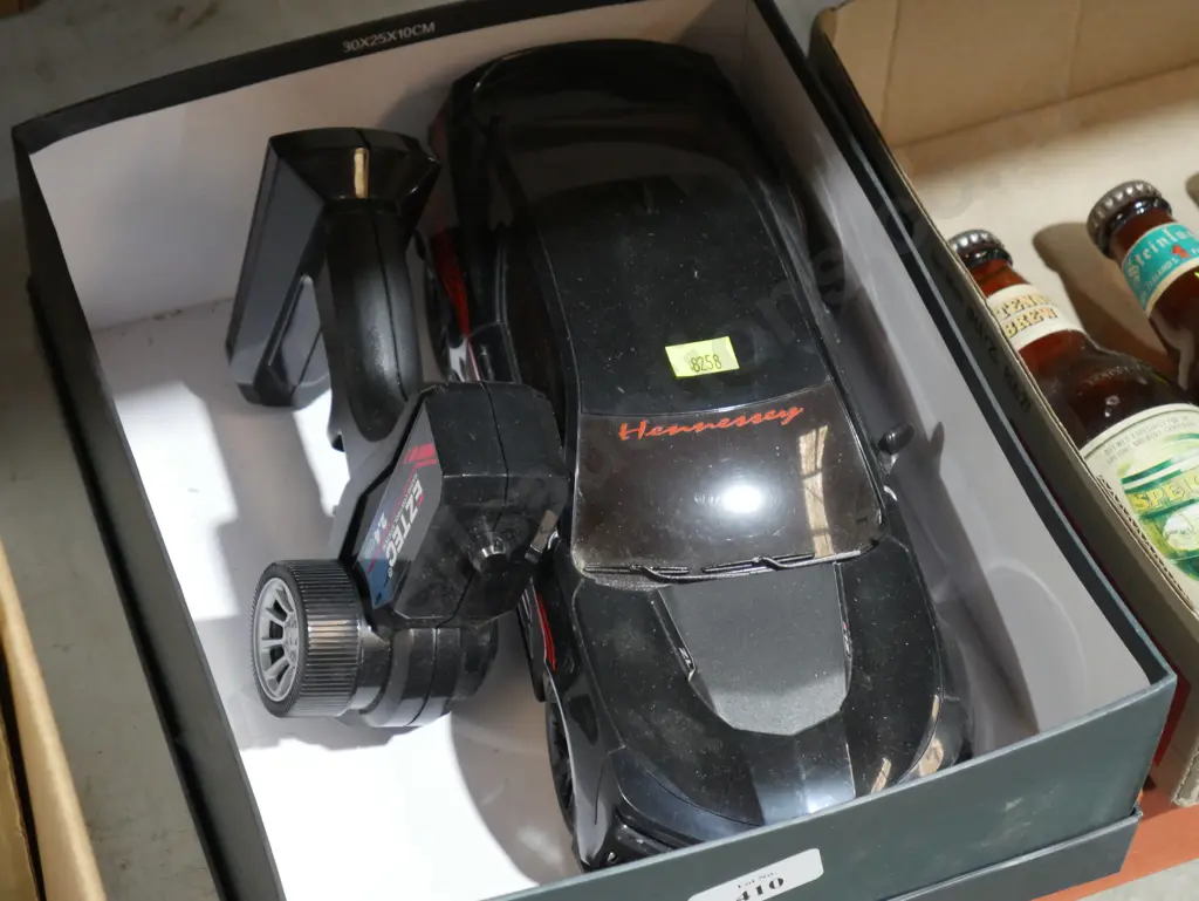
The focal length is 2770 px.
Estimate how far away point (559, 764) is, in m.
0.830
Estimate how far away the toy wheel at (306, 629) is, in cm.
85.3
